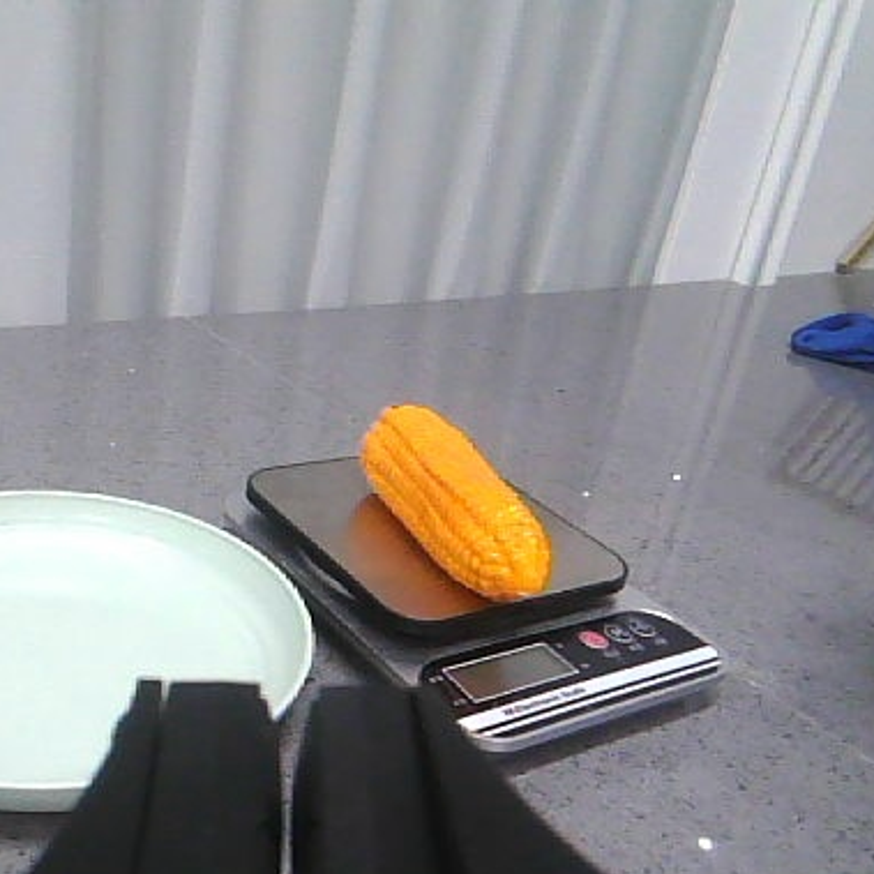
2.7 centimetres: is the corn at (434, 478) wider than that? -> Yes.
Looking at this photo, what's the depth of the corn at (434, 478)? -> The depth is 488 millimetres.
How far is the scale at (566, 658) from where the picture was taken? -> Approximately 455 millimetres.
